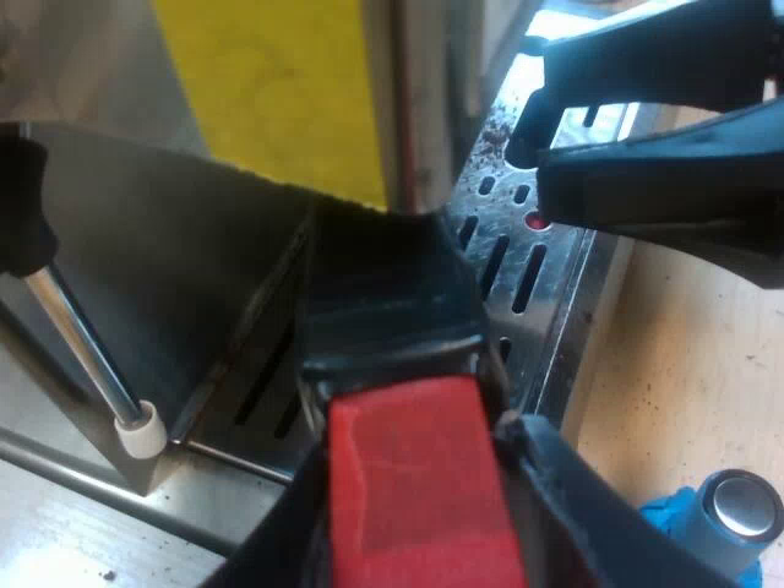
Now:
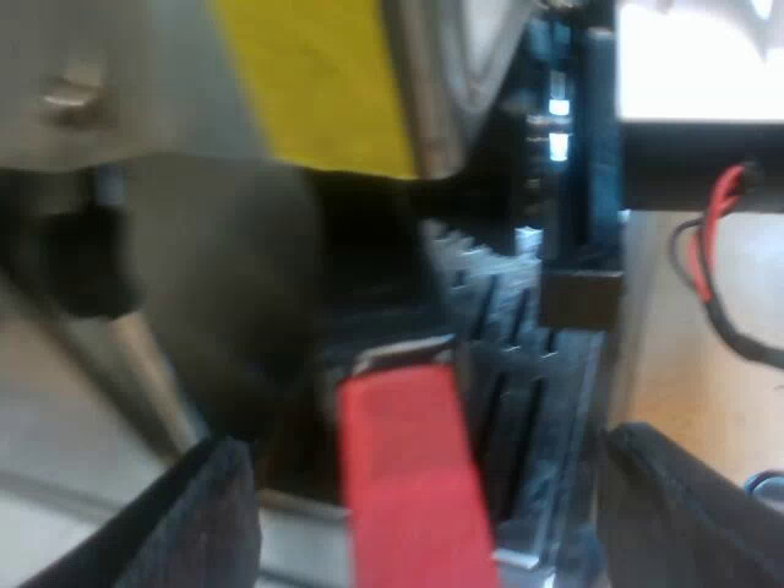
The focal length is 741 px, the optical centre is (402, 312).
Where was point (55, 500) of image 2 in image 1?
out of view
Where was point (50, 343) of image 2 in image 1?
out of view
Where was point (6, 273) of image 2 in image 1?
out of view
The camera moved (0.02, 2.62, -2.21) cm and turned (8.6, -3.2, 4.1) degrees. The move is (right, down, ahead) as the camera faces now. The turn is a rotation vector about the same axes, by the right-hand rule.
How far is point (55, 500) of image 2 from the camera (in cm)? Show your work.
Same point in image 1: out of view, so can't triangulate
Estimated depth: about 29.4 cm
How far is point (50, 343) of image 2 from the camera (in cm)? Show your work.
Same point in image 1: out of view, so can't triangulate
Estimated depth: about 21.2 cm
